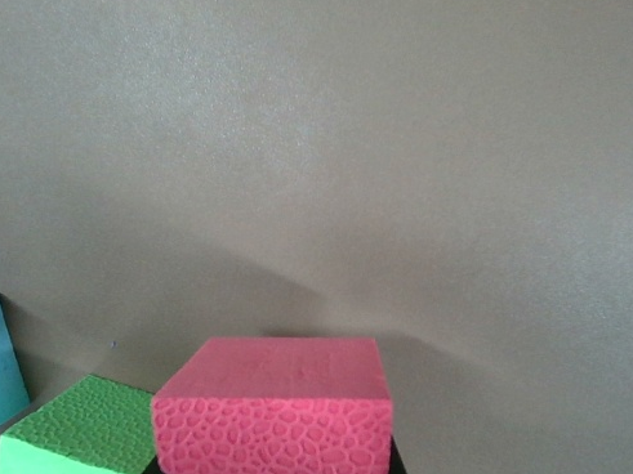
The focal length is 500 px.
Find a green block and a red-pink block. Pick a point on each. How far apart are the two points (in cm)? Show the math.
Green block: pixel (89, 439), depth ≈ 19.1 cm
Red-pink block: pixel (272, 426), depth ≈ 12.6 cm
Difference across the image ≈ 8.0 cm
Depth difference = 19.1 − 12.6 = 6.5 cm
Distance = √(difference across the image² + depth difference²) = √(8.0² + 6.5²) = 10.3 cm
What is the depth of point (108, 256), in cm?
22.2
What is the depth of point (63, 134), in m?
0.212
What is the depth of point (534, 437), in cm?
21.9
